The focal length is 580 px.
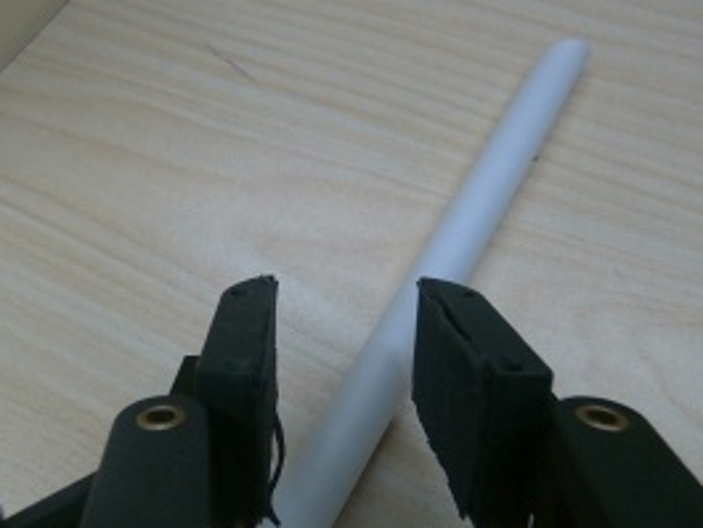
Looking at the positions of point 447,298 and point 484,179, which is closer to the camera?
point 447,298

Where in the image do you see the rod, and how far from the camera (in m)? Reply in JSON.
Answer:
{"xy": [476, 218], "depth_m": 0.137}

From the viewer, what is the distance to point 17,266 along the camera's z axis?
0.13 metres

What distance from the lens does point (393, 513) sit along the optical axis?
0.11 meters

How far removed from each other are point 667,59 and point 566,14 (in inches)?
1.31

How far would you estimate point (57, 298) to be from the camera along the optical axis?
5.00 inches

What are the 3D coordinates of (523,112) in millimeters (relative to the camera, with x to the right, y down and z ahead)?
(45, -39, 157)

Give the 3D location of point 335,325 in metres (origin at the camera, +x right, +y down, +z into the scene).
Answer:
(-0.004, 0.014, 0.129)

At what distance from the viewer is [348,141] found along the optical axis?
159 millimetres

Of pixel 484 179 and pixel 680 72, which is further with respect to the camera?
pixel 680 72

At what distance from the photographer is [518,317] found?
0.13 meters

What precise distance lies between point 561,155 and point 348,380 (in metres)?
0.09

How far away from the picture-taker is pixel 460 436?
0.258 ft

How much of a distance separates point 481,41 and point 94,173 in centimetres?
12.2

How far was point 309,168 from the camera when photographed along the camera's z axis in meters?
0.15

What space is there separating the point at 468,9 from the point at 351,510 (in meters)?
0.16

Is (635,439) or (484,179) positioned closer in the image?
(635,439)

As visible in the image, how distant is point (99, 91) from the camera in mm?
163
